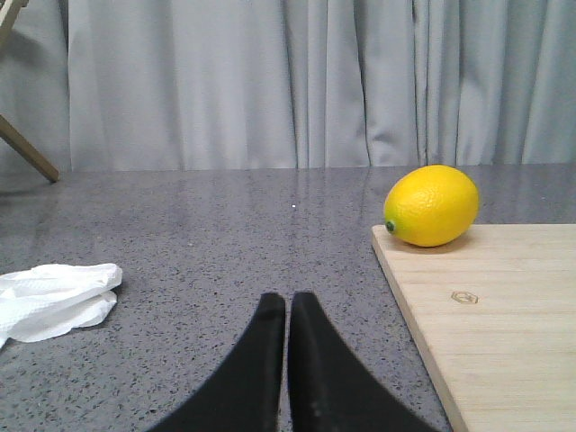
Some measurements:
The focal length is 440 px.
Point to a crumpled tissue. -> (54, 300)
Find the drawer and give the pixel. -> Can't see any drawer.
